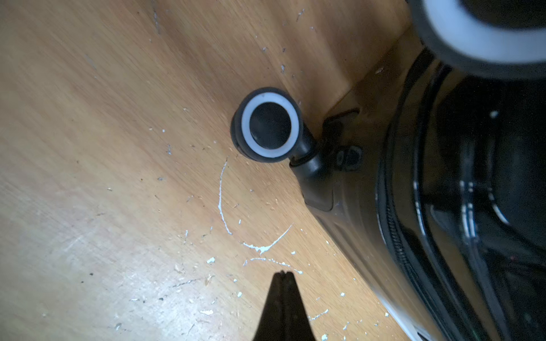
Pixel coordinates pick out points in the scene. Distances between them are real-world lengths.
The direct distance between point (154, 242) and point (50, 38) works out to 152 millimeters.
The depth of point (171, 154) is 162 millimeters.
The photo places point (316, 165) at a depth of 173 millimeters.
